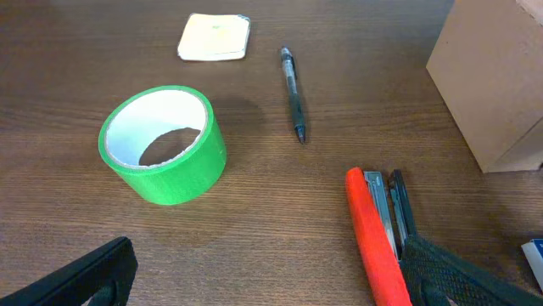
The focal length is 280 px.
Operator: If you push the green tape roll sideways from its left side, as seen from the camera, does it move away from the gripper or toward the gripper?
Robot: Toward the gripper
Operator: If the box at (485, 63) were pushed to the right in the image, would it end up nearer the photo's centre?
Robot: No
